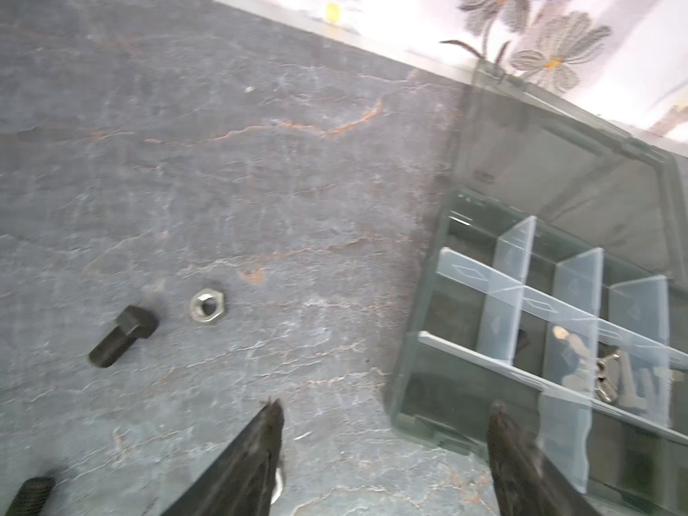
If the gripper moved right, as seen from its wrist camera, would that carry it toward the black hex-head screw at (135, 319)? no
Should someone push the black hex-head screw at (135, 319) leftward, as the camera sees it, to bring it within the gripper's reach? no
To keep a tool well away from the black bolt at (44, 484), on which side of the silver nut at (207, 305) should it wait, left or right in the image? right
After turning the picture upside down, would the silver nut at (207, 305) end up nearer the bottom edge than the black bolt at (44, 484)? yes
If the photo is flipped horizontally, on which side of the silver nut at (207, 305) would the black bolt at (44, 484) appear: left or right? right
